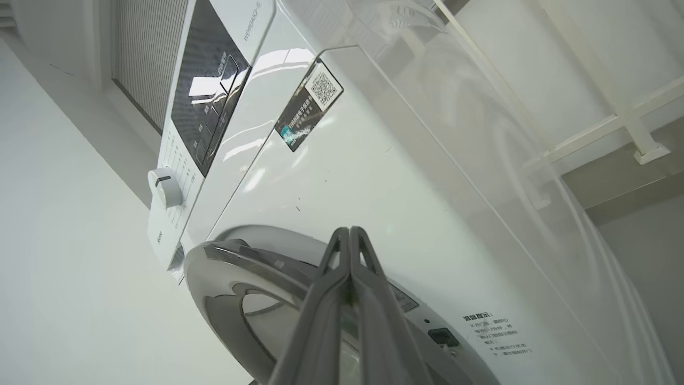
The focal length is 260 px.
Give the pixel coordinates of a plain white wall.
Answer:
[54,267]

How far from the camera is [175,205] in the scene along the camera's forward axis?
12.70 inches

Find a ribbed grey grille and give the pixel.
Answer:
(139, 53)
